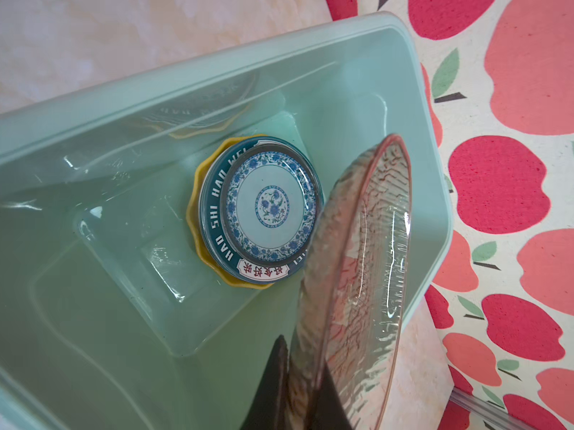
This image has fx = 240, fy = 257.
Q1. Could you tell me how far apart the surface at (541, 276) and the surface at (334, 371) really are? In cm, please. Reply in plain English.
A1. The distance of the surface at (541, 276) from the surface at (334, 371) is about 54.2 cm.

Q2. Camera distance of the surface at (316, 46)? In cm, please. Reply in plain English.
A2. The z-distance from the camera to the surface at (316, 46) is 16.8 cm.

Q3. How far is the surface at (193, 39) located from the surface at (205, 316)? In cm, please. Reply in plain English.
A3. The surface at (205, 316) lies at a distance from the surface at (193, 39) of about 32.9 cm.

